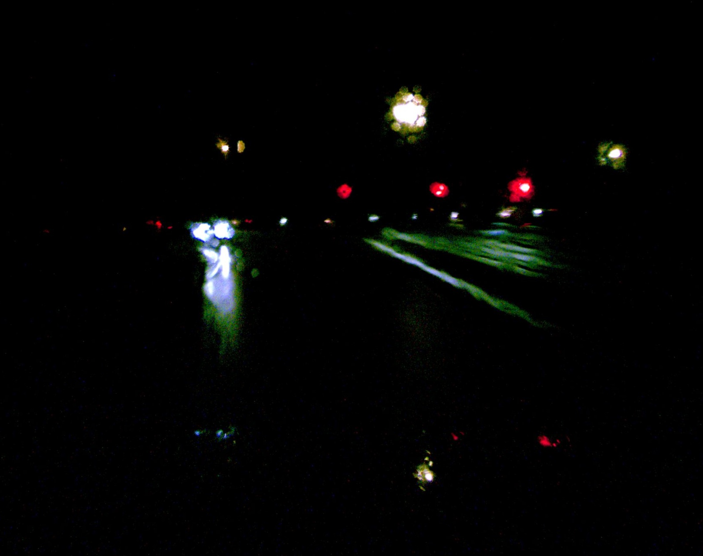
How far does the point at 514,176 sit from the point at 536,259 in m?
36.8

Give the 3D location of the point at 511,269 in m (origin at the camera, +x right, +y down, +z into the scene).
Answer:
(2.51, -0.16, 6.49)

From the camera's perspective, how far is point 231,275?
37.5ft

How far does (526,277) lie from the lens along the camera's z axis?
6067 mm

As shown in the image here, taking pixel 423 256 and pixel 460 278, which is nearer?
pixel 460 278

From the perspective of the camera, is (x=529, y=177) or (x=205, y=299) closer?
(x=205, y=299)

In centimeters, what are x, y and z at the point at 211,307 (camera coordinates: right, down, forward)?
(-267, 58, 750)

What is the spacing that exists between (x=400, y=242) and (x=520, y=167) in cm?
2900

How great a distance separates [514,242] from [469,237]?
179 cm

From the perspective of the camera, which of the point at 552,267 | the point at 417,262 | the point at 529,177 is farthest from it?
the point at 529,177

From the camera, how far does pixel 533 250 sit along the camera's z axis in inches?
223

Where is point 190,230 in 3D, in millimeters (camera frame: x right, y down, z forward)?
(-10191, -2918, 24268)

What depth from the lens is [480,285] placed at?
7.77 m

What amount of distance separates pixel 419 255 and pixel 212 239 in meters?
15.9

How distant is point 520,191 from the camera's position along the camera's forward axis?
127 ft

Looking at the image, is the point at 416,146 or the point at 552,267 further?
the point at 416,146

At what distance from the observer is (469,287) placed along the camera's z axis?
7691 mm

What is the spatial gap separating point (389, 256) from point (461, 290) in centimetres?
618

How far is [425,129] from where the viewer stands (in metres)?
16.2

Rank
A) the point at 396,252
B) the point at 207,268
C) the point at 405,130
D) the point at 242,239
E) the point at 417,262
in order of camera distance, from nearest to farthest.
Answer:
1. the point at 417,262
2. the point at 207,268
3. the point at 396,252
4. the point at 242,239
5. the point at 405,130

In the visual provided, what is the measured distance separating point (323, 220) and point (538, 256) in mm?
66146

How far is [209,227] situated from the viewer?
24.0 m

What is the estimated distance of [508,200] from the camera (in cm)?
3913
